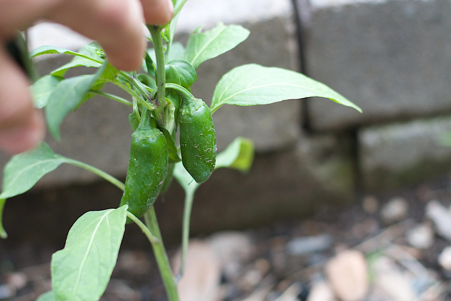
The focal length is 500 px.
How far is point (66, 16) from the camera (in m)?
0.168
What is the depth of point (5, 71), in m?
0.163
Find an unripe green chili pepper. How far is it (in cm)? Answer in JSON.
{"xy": [144, 167], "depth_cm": 23.5}
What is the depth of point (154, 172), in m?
0.236
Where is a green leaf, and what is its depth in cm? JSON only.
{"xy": [268, 88], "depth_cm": 26.0}
